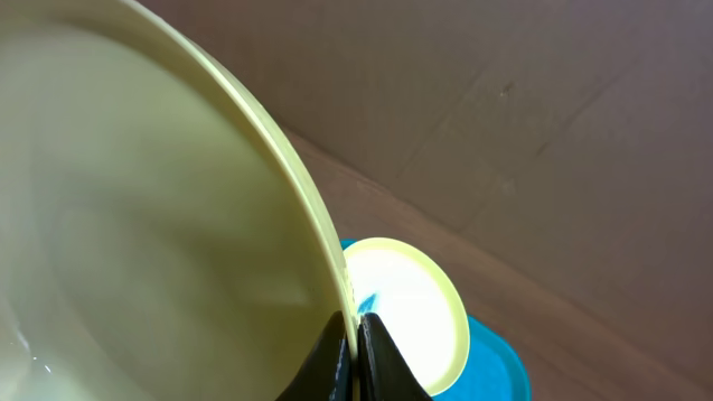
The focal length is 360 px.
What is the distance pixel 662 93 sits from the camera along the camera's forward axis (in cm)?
45.1

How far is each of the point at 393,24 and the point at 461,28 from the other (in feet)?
0.292

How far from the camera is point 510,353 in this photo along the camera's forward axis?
46.9 cm

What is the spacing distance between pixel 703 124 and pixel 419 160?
1.187 feet

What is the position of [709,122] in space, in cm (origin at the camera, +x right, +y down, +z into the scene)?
(44.3, -9.8, 45.6)

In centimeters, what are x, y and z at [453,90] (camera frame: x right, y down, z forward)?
(13.7, -15.5, 51.0)

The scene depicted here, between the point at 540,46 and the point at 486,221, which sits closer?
the point at 540,46

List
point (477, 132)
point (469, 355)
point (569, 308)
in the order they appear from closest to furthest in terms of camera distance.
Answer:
point (469, 355) < point (477, 132) < point (569, 308)

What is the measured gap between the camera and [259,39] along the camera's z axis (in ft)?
1.767

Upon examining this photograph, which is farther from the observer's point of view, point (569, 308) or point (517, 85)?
point (569, 308)

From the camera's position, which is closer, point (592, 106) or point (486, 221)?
point (592, 106)

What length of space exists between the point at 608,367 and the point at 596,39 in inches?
19.35

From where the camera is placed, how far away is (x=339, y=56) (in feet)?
1.717

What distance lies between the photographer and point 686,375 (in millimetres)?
671

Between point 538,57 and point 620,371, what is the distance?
0.512m

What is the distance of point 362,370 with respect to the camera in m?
0.074

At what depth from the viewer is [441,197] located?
0.607 metres

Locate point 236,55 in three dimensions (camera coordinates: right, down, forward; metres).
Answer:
(-0.186, -0.225, 0.560)

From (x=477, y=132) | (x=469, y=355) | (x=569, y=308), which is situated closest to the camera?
(x=469, y=355)

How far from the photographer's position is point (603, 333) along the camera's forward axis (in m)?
0.636

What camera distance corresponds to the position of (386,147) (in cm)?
58.2

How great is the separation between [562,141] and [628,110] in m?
0.083

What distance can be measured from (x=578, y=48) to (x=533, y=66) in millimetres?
52
